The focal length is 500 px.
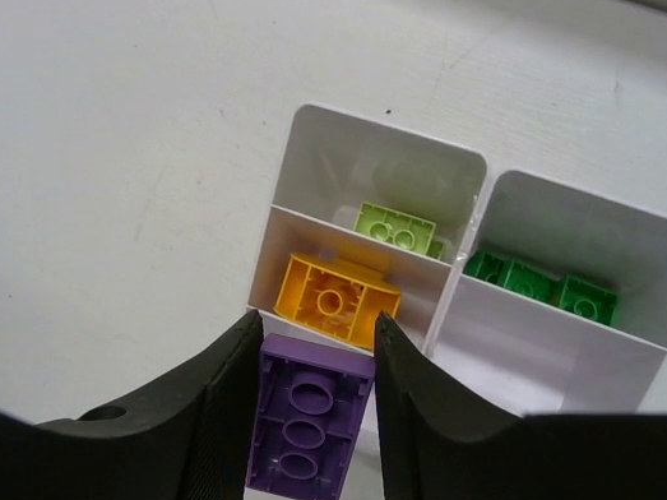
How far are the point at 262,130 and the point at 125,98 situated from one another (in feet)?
0.402

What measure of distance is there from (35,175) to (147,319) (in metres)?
0.161

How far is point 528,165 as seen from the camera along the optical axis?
0.353m

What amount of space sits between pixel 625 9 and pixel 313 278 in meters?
0.321

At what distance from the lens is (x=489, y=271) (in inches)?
12.23

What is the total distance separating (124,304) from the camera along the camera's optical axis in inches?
14.51

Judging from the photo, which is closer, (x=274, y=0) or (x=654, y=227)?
(x=654, y=227)

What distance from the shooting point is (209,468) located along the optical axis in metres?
0.084

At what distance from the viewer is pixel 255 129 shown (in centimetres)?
38.9

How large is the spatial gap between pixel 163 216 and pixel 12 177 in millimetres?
141

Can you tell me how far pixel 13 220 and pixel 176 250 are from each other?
5.67 inches

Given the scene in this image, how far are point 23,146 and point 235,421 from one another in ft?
1.346

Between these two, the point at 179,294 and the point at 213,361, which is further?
the point at 179,294

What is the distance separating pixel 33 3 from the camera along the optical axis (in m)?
0.453

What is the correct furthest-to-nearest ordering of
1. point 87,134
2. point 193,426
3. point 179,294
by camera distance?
point 87,134 > point 179,294 > point 193,426

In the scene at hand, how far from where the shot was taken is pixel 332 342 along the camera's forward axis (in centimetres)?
24.7

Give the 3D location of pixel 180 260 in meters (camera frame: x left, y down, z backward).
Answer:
(0.113, 0.008, -0.371)

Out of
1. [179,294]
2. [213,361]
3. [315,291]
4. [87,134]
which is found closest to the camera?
[213,361]

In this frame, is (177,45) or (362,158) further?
(177,45)

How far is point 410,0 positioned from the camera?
0.400 meters

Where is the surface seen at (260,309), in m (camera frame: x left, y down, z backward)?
(0.039, 0.032, -0.266)

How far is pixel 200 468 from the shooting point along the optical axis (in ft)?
0.258

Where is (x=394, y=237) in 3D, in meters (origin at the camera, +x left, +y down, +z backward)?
(-0.037, -0.007, -0.299)
